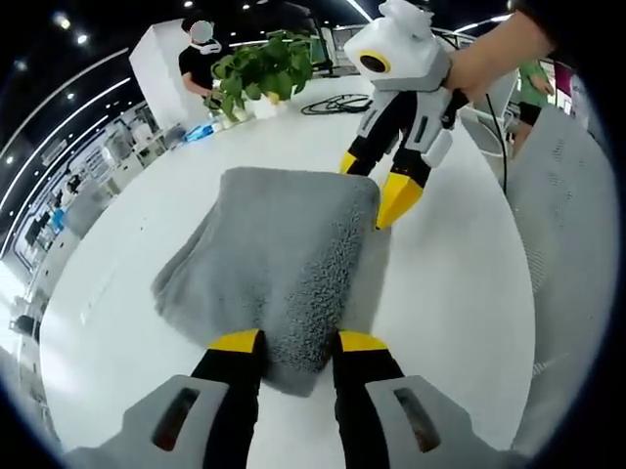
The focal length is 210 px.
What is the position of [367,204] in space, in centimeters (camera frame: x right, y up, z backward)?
(5.1, 2.8, -16.8)

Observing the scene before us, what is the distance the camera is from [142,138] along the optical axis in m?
2.004

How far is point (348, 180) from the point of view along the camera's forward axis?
17.8 centimetres

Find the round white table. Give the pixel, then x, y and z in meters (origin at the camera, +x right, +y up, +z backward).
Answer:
(459,293), at (0.125, -0.045, -0.133)

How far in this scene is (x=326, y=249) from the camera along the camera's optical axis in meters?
0.149

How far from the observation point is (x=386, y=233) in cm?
18.9

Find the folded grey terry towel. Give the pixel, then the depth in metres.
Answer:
(279, 254), 0.159 metres

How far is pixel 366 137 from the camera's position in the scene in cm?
18.6

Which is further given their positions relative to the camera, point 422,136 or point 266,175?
point 266,175

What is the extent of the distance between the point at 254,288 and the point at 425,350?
0.136 m

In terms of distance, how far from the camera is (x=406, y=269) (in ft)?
0.527

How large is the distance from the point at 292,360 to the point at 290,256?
75 millimetres

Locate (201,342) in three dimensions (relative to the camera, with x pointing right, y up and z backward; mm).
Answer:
(-92, -90, -146)

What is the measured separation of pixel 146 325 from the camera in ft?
0.566

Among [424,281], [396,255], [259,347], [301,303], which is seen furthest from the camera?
[396,255]

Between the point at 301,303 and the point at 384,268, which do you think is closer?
the point at 301,303

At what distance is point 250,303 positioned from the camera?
0.143m

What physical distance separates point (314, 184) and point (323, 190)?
0.012m

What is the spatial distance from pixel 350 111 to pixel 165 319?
0.588 metres
